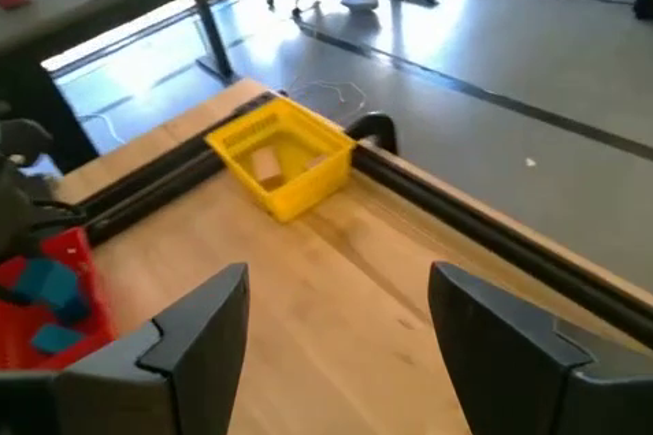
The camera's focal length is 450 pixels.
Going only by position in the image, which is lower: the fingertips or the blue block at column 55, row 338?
The blue block at column 55, row 338
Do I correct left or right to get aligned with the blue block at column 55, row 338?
Left
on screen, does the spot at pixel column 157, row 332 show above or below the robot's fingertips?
Below
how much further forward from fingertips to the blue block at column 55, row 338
0.246 meters
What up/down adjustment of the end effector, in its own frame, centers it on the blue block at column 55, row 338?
0.207 meters down
